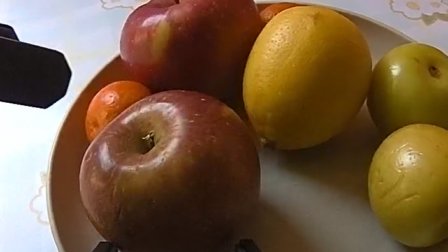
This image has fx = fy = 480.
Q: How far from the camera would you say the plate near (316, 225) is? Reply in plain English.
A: Looks like 19 cm.
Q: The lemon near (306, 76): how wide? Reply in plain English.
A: That'd be about 5 cm.
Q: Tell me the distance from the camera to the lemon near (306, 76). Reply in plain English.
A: About 18 cm.
